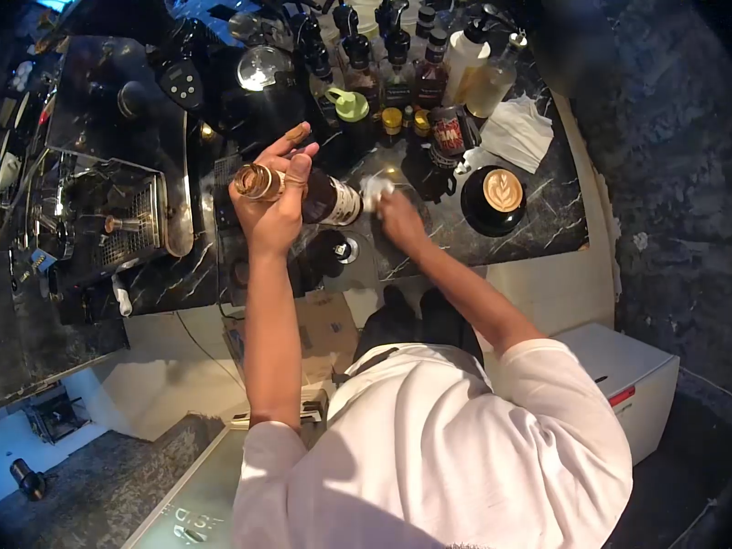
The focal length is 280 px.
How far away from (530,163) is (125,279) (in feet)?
4.22

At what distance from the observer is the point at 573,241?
0.57 meters

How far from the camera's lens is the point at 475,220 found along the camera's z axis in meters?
0.61

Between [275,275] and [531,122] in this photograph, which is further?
[531,122]

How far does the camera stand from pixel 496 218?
1.968 ft

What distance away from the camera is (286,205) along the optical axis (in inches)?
9.99

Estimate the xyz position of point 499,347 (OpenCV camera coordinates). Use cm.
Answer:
(19.4, 10.4, 36.5)

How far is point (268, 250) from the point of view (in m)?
0.28

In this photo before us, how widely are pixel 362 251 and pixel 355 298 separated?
2.746 feet

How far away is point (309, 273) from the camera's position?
0.65 meters

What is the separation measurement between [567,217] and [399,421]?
0.64 m

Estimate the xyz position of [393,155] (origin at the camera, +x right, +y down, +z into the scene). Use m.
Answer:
(0.065, -0.278, 0.617)

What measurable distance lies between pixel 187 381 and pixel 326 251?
77.52 inches

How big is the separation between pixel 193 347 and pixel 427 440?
6.340 feet

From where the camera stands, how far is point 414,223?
1.788ft

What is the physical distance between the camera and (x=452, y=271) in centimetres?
47.0

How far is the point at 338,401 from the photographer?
0.48 m

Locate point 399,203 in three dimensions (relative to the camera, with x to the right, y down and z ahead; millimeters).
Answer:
(68, -144, 561)

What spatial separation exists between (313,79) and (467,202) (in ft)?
1.39
